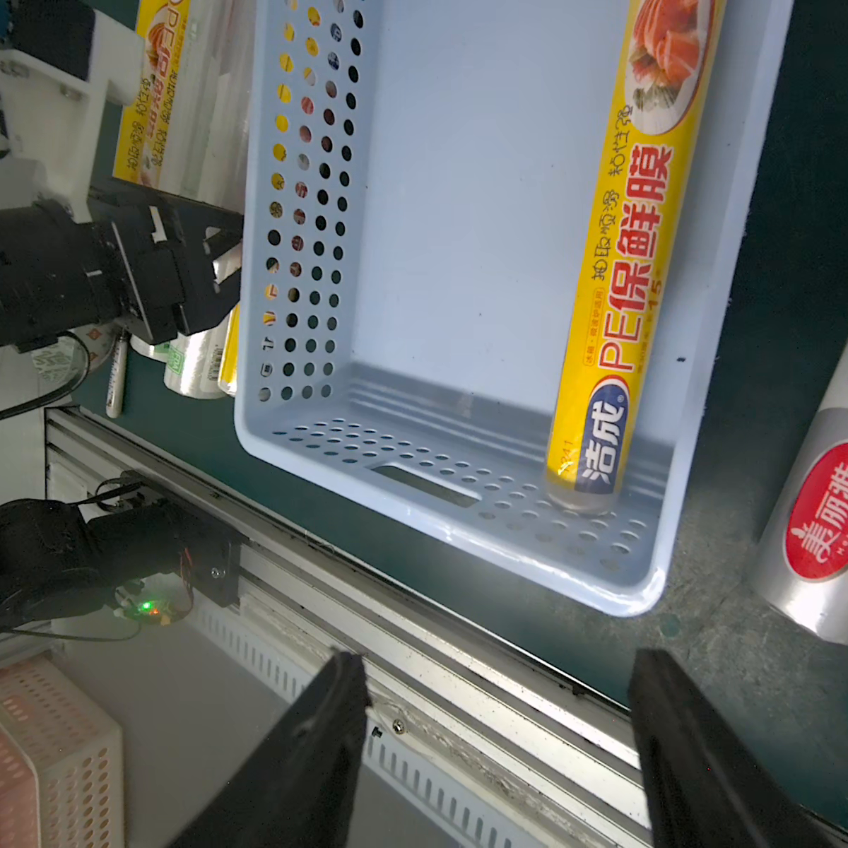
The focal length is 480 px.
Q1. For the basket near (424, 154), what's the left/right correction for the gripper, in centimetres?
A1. left by 3.9 cm

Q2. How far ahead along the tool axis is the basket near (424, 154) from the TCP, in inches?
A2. 10.8 in

